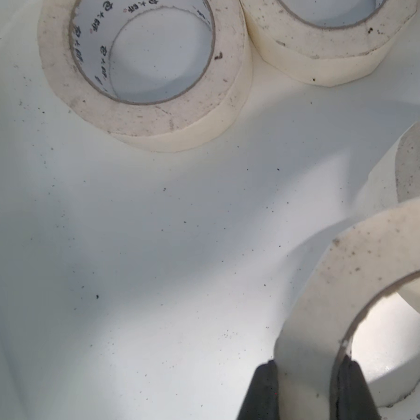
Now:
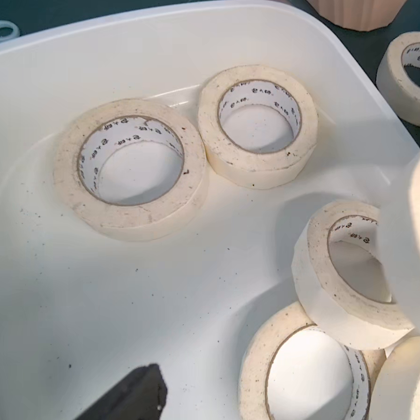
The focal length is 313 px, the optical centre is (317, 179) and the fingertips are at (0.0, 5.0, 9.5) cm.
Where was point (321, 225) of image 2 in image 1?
[416, 151]
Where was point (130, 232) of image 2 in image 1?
[148, 142]
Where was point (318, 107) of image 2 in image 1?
out of view
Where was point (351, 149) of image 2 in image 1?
out of view
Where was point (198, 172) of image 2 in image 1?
[236, 56]
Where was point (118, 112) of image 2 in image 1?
out of view
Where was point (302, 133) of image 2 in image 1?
out of view
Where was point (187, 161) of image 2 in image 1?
[219, 39]
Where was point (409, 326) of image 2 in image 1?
out of view
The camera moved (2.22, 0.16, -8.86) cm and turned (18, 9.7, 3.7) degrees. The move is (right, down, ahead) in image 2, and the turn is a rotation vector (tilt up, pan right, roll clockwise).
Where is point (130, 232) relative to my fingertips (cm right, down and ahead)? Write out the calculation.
Match in image 1: (148, 142)
Lens distortion: small
Corrected for the turn = (148, 142) rotated by (-18, -9.7, -3.7) degrees = (68, 258)
Disparity in x = 68 - 130 = -62 px
Pixels from centre = 68 - 317 = -249 px
Depth = (focal length * move right - pixels from centre * move ahead) / disparity = (313 * 2.22 - (-249) * (-8.86)) / (-62) = (694.86 - 2206.14) / (-62) = -1511.28 / (-62) = 24.4 cm
Right of the camera ≈ -14.5 cm
Down from the camera ≈ 3.8 cm
From the fingertips = (right, down, depth) - fingertips = (-14.5, 3.8, 24.4) - (0.0, 5.0, 9.5) = (-14.5, -1.2, 14.9) cm
Between the fingers? no
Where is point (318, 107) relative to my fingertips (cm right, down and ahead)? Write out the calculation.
Match in image 1: out of view, so can't triangulate
Estimated depth ≈ 33.5 cm
Right of the camera ≈ 0.2 cm
Down from the camera ≈ -7.2 cm
From the fingertips = (right, down, depth) - fingertips = (0.2, -7.2, 33.5) - (0.0, 5.0, 9.5) = (0.2, -12.2, 24.0) cm
Between the fingers? no
